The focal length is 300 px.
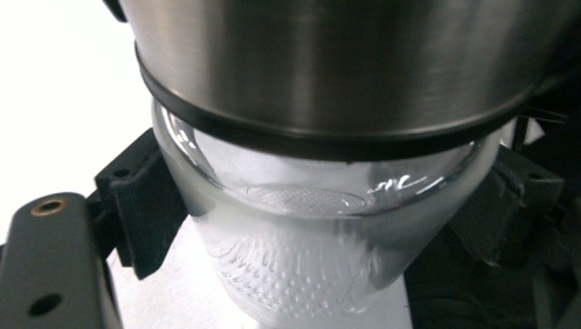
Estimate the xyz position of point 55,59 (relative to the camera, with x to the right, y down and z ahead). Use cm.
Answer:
(-27.5, -12.3, 34.5)

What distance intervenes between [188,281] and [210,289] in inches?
0.62

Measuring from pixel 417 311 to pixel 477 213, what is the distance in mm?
151

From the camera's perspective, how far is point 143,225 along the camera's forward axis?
74 mm

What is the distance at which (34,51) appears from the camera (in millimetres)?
352

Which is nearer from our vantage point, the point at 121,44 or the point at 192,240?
the point at 192,240

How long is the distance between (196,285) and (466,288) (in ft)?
0.630

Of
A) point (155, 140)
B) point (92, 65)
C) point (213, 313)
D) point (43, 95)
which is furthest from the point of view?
point (92, 65)

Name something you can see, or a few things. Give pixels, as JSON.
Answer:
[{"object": "lid", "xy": [329, 62]}, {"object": "glass jar", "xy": [302, 262]}]

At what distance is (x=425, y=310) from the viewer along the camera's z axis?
7.96 inches

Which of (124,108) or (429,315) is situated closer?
(429,315)

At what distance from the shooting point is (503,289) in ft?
0.712

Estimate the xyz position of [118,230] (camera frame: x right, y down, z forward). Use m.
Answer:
(-0.043, 0.017, 0.075)

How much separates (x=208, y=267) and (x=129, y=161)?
0.486 feet

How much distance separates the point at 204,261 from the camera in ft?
0.681

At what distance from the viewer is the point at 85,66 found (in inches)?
13.53

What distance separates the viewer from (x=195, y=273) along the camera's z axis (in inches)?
7.90

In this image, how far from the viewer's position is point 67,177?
23.8 centimetres
